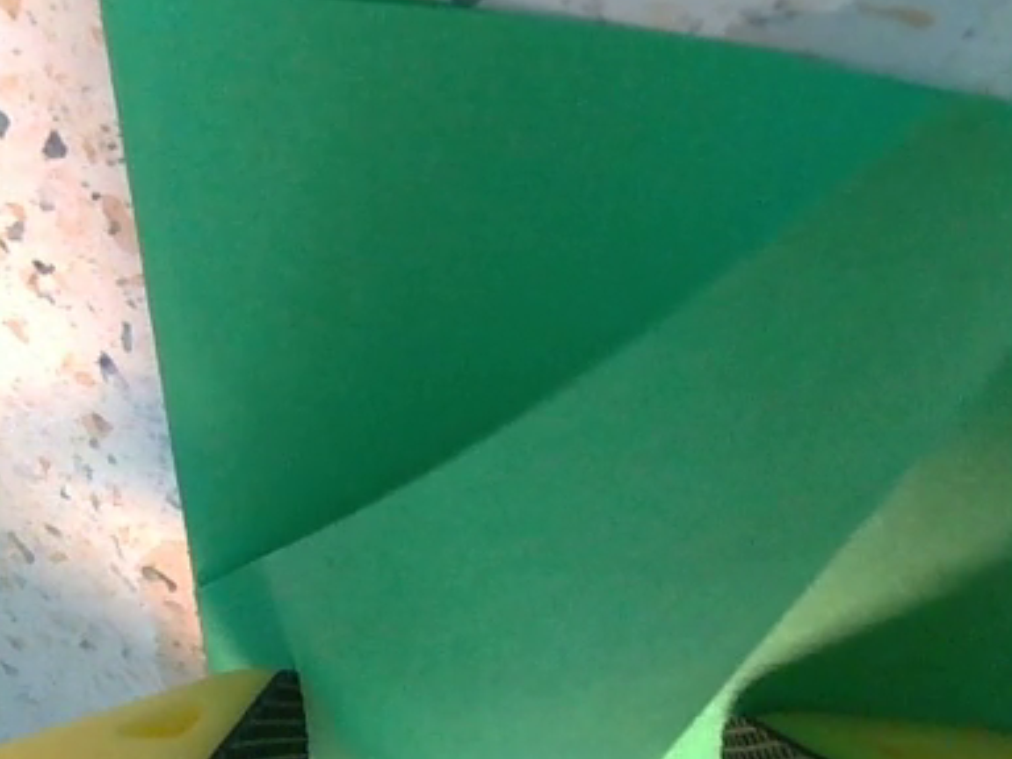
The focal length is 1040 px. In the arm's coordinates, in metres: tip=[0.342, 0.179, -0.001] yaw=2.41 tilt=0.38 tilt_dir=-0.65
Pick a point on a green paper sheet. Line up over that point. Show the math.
Green paper sheet: pixel (633, 380)
Going straight down, the gripper lands at: (546, 714)
Offset right in the picture ≈ 0.007 m
Offset up in the picture ≈ 0.037 m
Picture right, in the arm's axes = (cos(yaw), sin(yaw)) = (cos(2.41), sin(2.41)) = (-0.744, 0.668)
Picture up, in the arm's axes = (-sin(yaw), cos(yaw)) = (-0.668, -0.744)
Move = offset right * picture right + offset up * picture up = 0.007 * (-0.744, 0.668) + 0.037 * (-0.668, -0.744) = (-0.030, -0.023) m
Goal = tip + move = (0.342, 0.179) + (-0.030, -0.023) = (0.312, 0.156) m
Distance to move = sqrt((-0.030)^2 + (-0.023)^2) = 0.038 m
Lined up before the move (within 0.02 m)? 0.038 >= 0.02, so no
